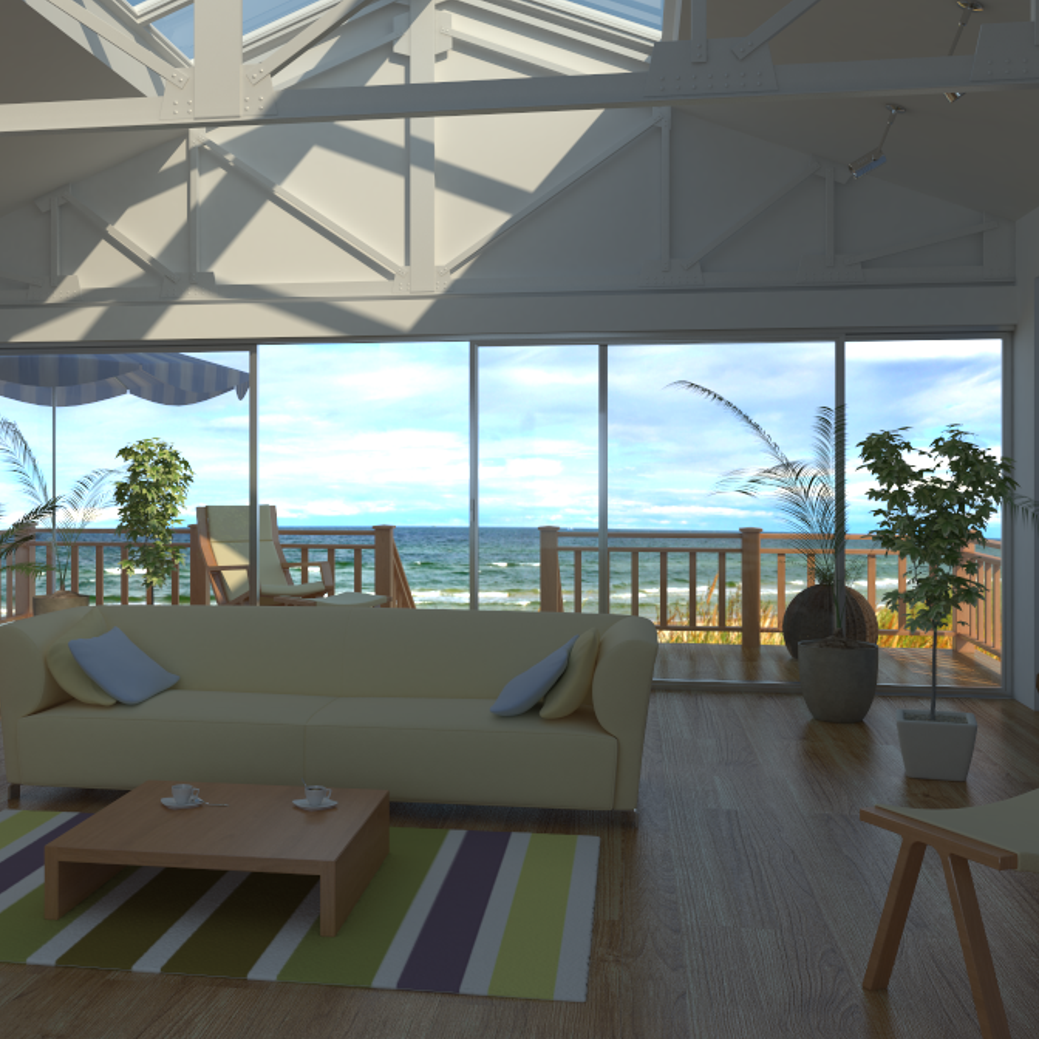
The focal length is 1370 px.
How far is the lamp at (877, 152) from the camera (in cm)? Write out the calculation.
Endpoints: (902, 105), (855, 178)
Actual size ≈ 39.5 cm
Size in the image = √((902 - 855)² + (178 - 105)²) = 87 px
Depth = focal length · actual size / size in the image = 1370 · 39.5 / 87 = 622.0 cm
